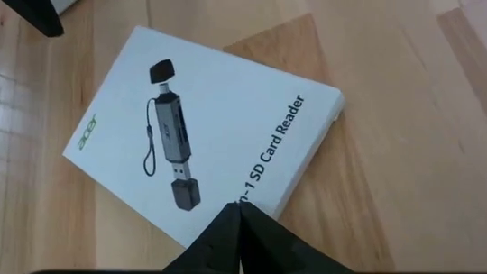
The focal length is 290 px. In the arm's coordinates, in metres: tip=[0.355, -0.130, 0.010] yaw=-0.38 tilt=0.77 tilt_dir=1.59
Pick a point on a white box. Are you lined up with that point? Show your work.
White box: pixel (260, 113)
Going straight down, the gripper lands at: (253, 223)
Error right in the picture: about 0.009 m
Error up in the picture: about 0.041 m
Picture right, in the arm's axes = (cos(yaw), sin(yaw)) = (cos(-0.38), sin(-0.38)) = (0.929, -0.371)
Picture up, in the arm's axes = (-sin(yaw), cos(yaw)) = (0.371, 0.929)
Move = error right * picture right + error up * picture up = 0.009 * (0.929, -0.371) + 0.041 * (0.371, 0.929) = (0.024, 0.035) m
Target = tip + move = (0.355, -0.130) + (0.024, 0.035) = (0.379, -0.095) m
Length of the move = sqrt(0.024^2 + 0.035^2) = 0.042 m
Lined up (within 0.02 m)? 0.042 >= 0.02, so no
